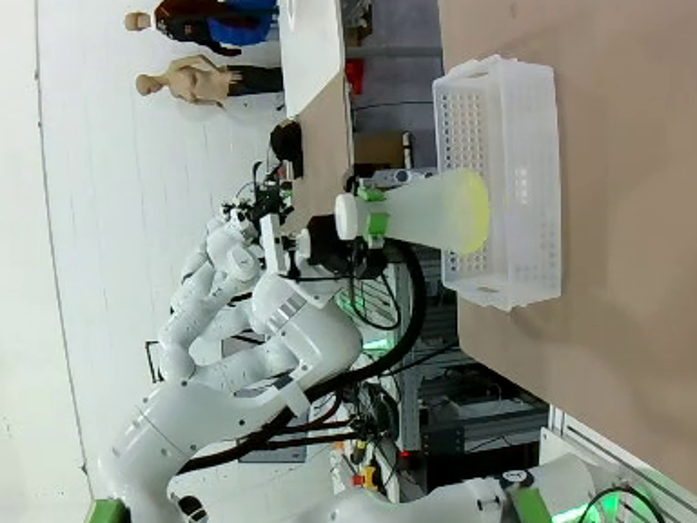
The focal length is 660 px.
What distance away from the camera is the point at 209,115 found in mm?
4664

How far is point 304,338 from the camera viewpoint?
0.908m

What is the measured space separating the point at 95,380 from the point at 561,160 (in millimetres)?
4577

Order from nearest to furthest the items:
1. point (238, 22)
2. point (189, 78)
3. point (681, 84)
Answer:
point (681, 84) < point (238, 22) < point (189, 78)

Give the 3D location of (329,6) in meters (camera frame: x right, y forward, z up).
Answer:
(-0.041, 1.724, 0.702)

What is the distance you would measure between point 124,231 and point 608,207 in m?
4.398

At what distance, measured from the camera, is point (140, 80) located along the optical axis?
4.363 metres

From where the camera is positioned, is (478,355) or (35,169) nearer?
(478,355)

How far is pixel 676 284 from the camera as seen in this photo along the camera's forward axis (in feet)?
1.794

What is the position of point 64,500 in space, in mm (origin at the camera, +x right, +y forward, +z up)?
(-2264, 4679, -1883)

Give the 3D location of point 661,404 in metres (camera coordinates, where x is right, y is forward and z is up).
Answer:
(0.300, 0.569, -0.127)

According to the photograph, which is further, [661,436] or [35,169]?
[35,169]

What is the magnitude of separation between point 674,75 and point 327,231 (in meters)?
0.461

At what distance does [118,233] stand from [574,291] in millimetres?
4339

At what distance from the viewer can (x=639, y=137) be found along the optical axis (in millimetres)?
580

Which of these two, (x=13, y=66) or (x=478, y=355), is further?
(x=13, y=66)

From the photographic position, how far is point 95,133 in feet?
14.772

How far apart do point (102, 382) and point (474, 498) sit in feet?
14.173

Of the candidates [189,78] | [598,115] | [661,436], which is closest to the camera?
[661,436]

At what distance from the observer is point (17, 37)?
425.9cm

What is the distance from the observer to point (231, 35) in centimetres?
390.6

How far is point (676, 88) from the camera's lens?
0.518m

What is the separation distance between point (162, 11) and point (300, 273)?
3464 millimetres
